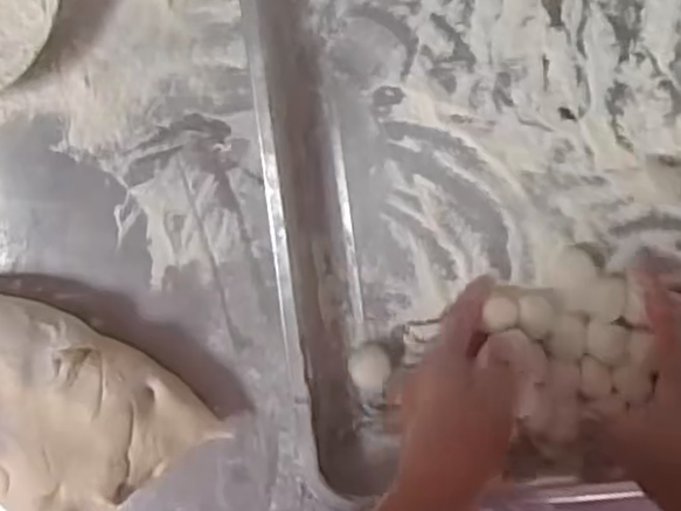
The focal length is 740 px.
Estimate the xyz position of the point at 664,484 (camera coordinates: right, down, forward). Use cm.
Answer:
(16.8, 11.8, 43.5)

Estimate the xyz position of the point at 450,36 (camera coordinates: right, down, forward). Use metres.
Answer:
(0.070, -0.141, 0.476)

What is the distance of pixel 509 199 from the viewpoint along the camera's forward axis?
1.652 feet

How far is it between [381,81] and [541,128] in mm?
109

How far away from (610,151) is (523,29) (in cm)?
9.7

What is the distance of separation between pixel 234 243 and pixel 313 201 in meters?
0.069

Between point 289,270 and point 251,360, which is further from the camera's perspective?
point 251,360

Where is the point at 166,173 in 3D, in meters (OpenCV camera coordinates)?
(-0.125, -0.058, 0.512)

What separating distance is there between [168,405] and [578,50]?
0.348m

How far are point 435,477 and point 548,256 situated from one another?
17.8cm

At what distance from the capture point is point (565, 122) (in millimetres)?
497

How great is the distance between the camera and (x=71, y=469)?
17.80 inches

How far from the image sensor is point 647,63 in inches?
19.32

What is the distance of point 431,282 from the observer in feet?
1.676

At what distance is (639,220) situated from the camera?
1.675ft

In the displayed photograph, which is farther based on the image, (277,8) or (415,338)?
(415,338)

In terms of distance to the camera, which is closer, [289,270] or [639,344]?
[289,270]

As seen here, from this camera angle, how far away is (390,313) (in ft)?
1.688

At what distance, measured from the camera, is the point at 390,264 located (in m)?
0.508

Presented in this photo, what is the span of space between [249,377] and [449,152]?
0.676ft

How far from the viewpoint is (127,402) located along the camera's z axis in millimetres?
464
